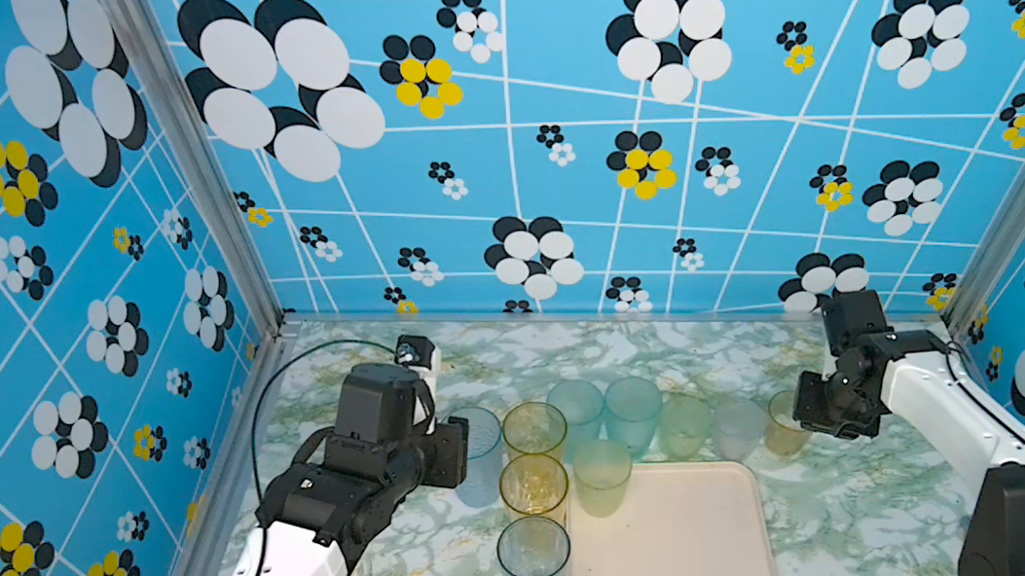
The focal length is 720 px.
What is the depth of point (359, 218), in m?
1.12
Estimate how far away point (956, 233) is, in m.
1.13
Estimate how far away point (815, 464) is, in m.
1.04
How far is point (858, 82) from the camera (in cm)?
95.5
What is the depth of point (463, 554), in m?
0.96
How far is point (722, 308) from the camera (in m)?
1.26
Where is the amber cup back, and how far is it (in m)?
(546, 429), 0.974 m
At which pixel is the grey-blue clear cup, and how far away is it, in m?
(540, 548), 0.852 m
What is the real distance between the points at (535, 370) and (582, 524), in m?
0.29
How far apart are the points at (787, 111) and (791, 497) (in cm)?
53.7
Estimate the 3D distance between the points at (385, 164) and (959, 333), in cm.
100.3
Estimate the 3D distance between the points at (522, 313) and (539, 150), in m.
0.32
